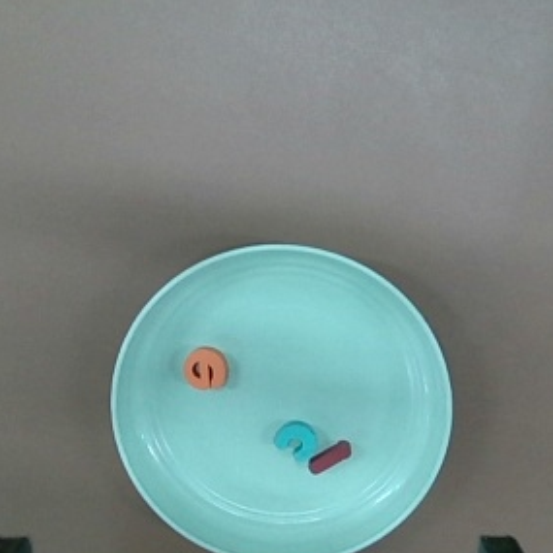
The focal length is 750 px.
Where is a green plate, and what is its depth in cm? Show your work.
Location: (326, 348)
Edge pixels: (113, 405), (451, 405)
Size in the image = 451 - 113 = 338 px
Physical size: about 19.6 cm
Distance from the camera = focal length * physical size / size in the image = 750 * 19.6 / 338 = 43.5 cm
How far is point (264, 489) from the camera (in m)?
0.466
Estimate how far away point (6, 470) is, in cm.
47.4
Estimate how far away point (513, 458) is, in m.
0.466
